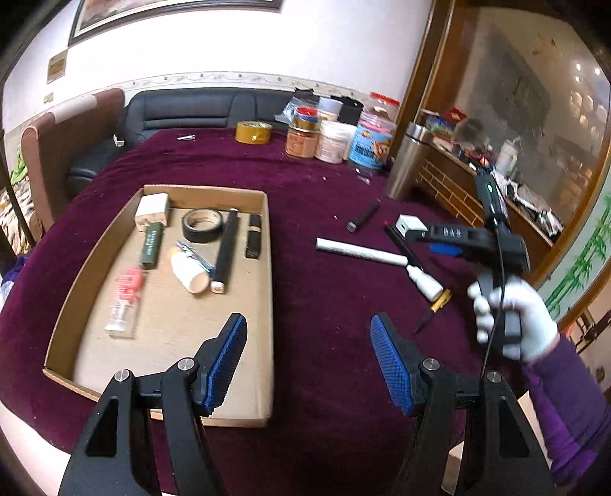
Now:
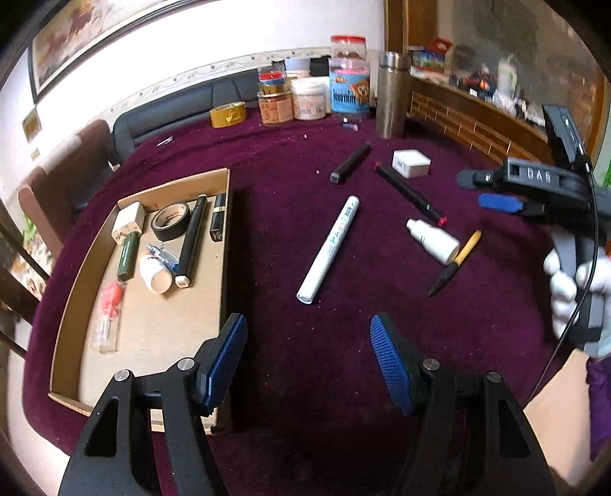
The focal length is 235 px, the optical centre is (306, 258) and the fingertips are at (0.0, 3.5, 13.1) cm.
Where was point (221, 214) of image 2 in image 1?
[256, 234]
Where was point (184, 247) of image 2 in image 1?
[219, 254]
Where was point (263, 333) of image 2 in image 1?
[290, 348]
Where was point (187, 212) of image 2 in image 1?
[221, 222]
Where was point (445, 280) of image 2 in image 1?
[428, 320]
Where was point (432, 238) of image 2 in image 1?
[423, 280]
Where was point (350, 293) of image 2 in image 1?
[359, 324]
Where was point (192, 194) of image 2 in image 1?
[221, 204]
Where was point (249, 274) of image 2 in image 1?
[278, 295]
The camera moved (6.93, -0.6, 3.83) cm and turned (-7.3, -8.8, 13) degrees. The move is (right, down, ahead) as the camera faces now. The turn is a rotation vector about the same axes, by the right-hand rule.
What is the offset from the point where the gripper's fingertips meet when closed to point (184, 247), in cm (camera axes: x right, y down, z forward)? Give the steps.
Match in image 1: (219, 254)
Lens distortion: too large to triangulate
Depth by eye ~ 22.5 cm
Right of the camera ~ -13.0 cm
Down from the camera ~ -1.2 cm
From the fingertips = (right, down, depth) - fingertips = (-13.0, -1.2, 22.5) - (0.0, 3.5, 13.1) = (-13.0, -4.7, 9.4) cm
Is that point where the fingertips would close? no
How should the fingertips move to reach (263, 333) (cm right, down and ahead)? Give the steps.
Match in image 1: (290, 348)
Lens distortion: small
Corrected for the turn = (290, 348) rotated by (7.3, 8.8, -13) degrees = (343, 313)
Parallax in x = 343 - 263 = 80 px
Pixels from centre = 343 - 306 = 37 px
Depth = (focal length * move right - pixels from centre * move ahead) / parallax = (235 * 6.93 - 37 * 3.83) / 80 = (1628.55 - 141.71) / 80 = 1486.84 / 80 = 18.6 cm
Right of the camera ~ -3.6 cm
Down from the camera ~ 6.3 cm
From the fingertips = (right, down, depth) - fingertips = (-3.6, 6.3, 18.6) - (0.0, 3.5, 13.1) = (-3.6, 2.8, 5.5) cm
Is that point where the fingertips would close? no
